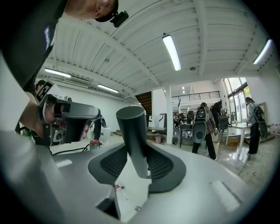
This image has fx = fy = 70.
[request] From where the camera sits, does point 123,94 lie nearer than point 94,145? (yes/no)
[reply] No
[request] Now find how far point 133,85 is from point 113,65. In metres, please.
[reply] ~1.67 meters
[request] Determine the additional camera distance of point 133,85 over point 182,144. In metres, please.
[reply] By about 1.32 meters.
[request] Which one is less deep in the scene, point 186,142 or point 113,65?
[reply] Point 113,65.
[request] How far does the camera sit from point 161,107 in metres?
[reply] I'd say 4.26 meters.
